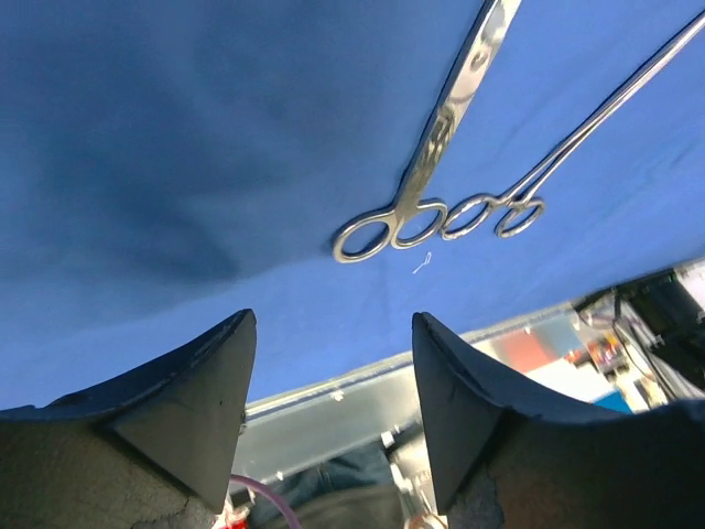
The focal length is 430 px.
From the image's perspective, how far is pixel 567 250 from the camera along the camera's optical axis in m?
0.293

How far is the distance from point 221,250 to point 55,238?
4.7cm

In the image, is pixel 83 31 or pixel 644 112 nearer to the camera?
pixel 83 31

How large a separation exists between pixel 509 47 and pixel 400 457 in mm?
1114

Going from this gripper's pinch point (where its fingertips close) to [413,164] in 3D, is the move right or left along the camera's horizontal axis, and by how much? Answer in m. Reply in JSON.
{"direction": "right", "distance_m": 0.026}

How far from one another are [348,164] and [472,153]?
5.0 cm

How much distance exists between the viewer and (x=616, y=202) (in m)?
0.249

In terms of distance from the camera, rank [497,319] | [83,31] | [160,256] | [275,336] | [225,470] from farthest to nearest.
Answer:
1. [497,319]
2. [275,336]
3. [160,256]
4. [225,470]
5. [83,31]

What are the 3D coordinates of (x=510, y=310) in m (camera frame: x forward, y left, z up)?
(0.372, -0.138, -0.035)

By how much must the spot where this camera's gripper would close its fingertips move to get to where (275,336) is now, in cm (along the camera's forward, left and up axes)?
(7.3, 3.3, -1.7)

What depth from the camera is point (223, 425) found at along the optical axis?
0.362 feet

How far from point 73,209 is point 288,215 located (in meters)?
0.059

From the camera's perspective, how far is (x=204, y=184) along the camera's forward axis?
115mm

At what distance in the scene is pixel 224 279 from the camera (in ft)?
0.516

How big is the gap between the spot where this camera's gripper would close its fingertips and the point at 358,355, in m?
0.164

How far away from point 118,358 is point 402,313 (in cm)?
15.8

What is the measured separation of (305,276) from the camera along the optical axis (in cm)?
18.0

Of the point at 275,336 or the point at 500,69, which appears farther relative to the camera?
the point at 275,336

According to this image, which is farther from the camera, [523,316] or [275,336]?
[523,316]

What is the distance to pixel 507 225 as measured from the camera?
21.4cm

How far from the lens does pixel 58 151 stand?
90 millimetres

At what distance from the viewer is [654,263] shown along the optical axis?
0.451 meters

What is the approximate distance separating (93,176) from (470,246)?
17.2 centimetres

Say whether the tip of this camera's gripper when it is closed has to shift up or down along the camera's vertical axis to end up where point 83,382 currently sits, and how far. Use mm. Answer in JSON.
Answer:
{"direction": "down", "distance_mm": 31}

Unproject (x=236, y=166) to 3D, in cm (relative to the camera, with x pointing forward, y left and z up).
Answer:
(11.4, 3.0, 2.7)

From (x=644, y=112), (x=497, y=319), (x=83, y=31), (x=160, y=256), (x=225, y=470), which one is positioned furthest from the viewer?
(x=497, y=319)

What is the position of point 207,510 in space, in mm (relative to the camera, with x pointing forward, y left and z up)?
(99, 33, -56)
